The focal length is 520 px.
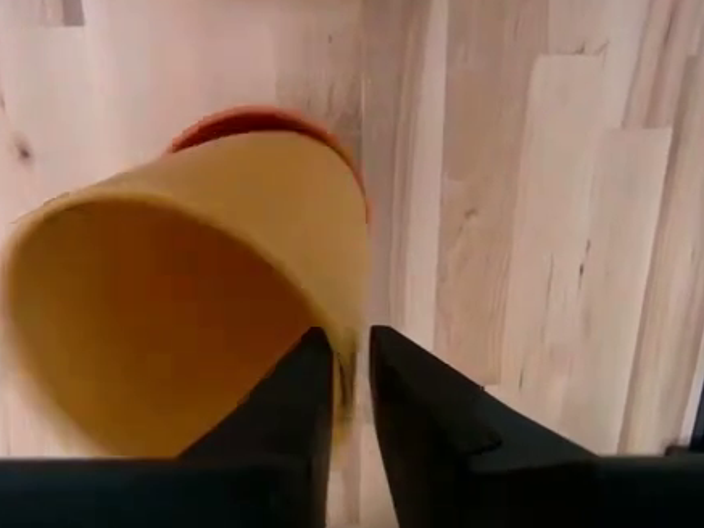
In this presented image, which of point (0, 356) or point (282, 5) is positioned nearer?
point (282, 5)

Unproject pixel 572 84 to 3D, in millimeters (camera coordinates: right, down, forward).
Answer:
(117, -96, 288)

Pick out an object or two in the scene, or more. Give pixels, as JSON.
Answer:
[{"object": "orange cup", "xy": [261, 126]}]

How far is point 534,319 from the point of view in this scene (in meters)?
0.33

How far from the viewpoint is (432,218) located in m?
0.30

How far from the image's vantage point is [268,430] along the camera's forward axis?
62 mm

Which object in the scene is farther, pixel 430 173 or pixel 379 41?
pixel 430 173

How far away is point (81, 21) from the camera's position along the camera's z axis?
0.776 ft

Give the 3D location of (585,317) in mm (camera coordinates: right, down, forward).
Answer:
(142, 33, 333)

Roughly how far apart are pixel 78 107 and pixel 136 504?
0.26 metres

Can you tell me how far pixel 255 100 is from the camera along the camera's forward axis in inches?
10.29

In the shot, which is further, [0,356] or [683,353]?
[683,353]

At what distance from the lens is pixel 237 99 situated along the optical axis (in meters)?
0.26

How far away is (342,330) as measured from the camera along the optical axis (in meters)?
0.10

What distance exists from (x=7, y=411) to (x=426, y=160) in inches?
11.00

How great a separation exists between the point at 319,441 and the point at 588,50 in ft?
0.94

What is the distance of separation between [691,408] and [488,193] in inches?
8.44

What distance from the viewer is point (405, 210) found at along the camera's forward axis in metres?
0.29
